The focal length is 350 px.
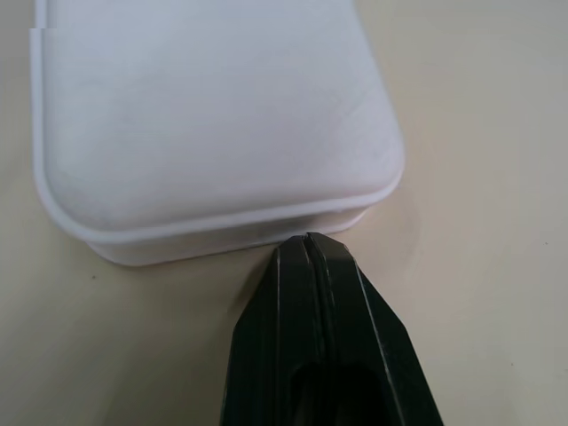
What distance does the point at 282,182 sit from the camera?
0.253ft

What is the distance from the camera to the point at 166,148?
0.247 ft

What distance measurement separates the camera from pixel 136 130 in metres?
0.076

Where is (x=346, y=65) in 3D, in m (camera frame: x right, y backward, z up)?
(0.018, -0.091, 0.039)

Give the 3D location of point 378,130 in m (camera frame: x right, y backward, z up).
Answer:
(0.024, -0.086, 0.020)

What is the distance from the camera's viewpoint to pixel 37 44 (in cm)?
8.5

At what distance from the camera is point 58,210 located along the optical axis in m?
0.070

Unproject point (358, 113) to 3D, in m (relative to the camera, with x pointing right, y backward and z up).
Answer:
(0.020, -0.086, 0.025)

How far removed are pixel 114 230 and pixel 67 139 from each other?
0.023 m

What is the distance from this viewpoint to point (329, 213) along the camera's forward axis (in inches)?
3.17

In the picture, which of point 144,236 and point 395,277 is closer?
point 144,236

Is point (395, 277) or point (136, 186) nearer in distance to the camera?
point (136, 186)

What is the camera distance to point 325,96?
87mm

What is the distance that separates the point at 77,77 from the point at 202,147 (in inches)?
1.44

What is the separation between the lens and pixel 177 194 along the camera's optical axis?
0.073 m

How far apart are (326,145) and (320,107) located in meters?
0.011

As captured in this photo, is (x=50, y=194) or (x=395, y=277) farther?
(x=395, y=277)

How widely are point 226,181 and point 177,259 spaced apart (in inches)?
1.13

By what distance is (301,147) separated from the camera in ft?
0.263

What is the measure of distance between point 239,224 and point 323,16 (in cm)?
6.3
